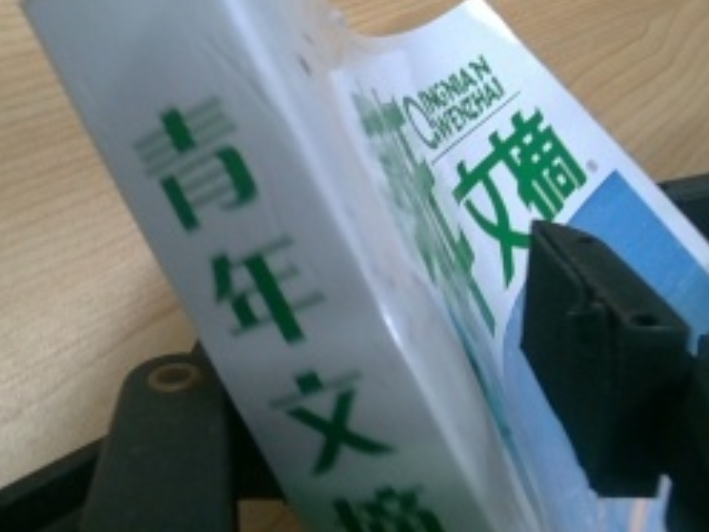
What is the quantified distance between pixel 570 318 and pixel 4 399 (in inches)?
4.16

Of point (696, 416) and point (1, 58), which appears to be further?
point (1, 58)

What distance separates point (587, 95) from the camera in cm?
24.4

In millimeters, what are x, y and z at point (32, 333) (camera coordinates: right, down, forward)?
(-66, 14, 128)

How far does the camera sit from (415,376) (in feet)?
0.203

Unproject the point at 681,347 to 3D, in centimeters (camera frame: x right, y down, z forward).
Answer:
(3.7, 0.9, 7.0)

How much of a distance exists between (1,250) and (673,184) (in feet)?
0.650

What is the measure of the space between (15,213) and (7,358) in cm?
3.3

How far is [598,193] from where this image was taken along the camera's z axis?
19.7 cm

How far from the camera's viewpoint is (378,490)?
0.066 meters

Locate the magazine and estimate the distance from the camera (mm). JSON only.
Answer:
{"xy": [267, 267], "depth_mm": 61}

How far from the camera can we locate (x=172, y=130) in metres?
0.057

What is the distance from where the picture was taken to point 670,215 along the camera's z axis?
7.93 inches

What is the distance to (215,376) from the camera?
0.241 feet

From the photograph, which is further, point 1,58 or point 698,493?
point 1,58

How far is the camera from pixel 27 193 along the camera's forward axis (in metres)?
0.138

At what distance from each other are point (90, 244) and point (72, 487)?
83mm
